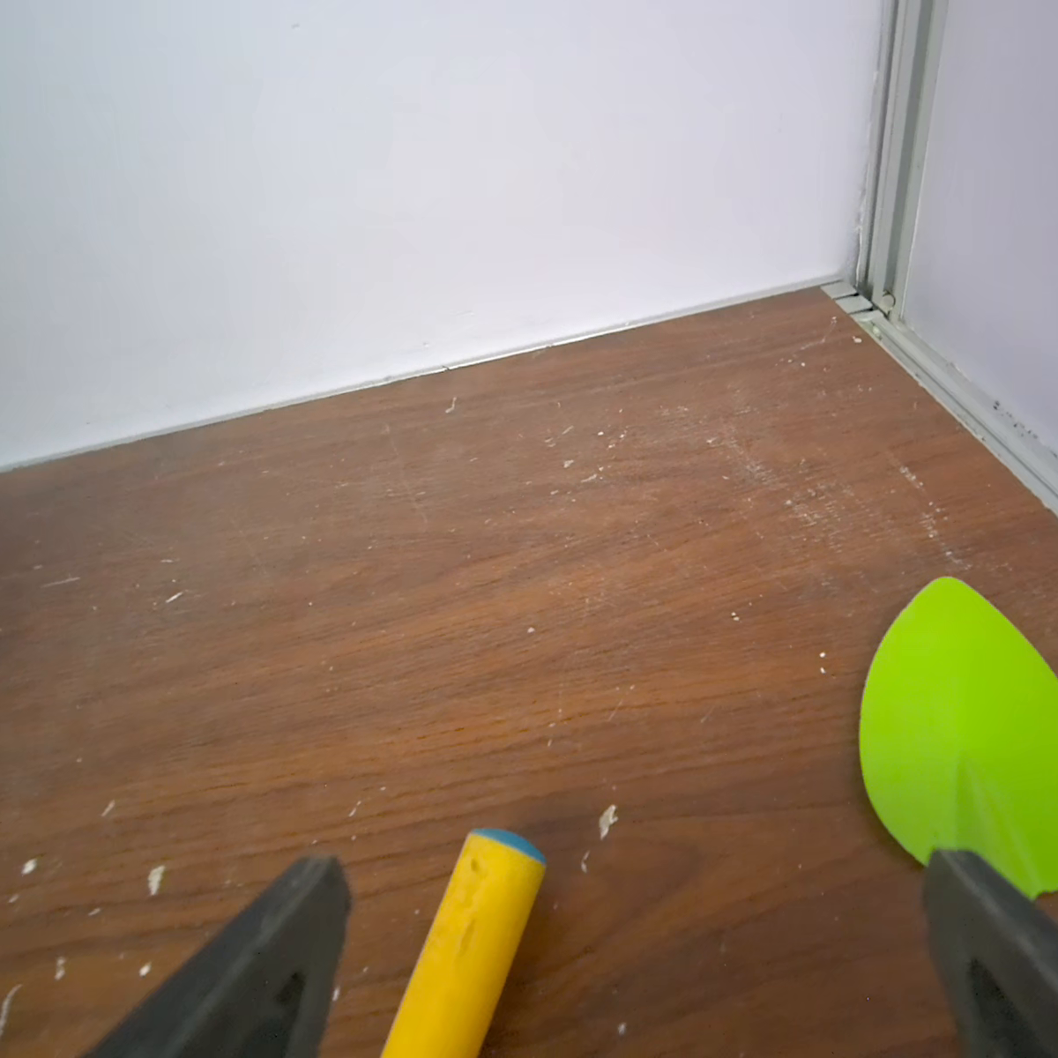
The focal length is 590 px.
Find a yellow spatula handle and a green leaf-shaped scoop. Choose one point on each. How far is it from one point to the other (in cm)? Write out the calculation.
Yellow spatula handle: at (477, 935), depth ≈ 17.9 cm
Green leaf-shaped scoop: at (981, 733), depth ≈ 22.4 cm
Gap across the image ≈ 18.5 cm
Depth gap = 22.4 − 17.9 = 4.5 cm
Total distance = √(gap across the image² + depth gap²) = √(18.5² + 4.5²) = 19.0 cm
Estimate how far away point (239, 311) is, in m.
0.45
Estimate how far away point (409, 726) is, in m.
0.26
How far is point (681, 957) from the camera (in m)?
0.18
